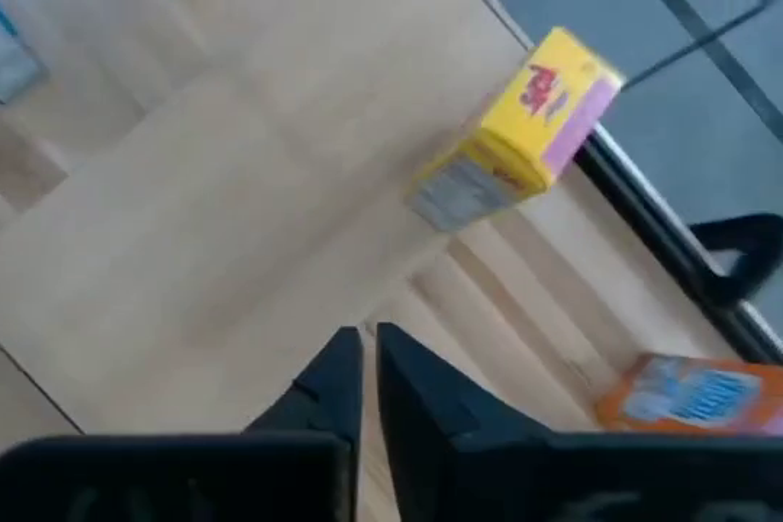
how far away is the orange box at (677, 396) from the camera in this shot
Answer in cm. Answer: About 33.0cm.
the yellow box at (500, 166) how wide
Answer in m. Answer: About 0.043m.
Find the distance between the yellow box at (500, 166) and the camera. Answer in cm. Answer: About 21.1cm.
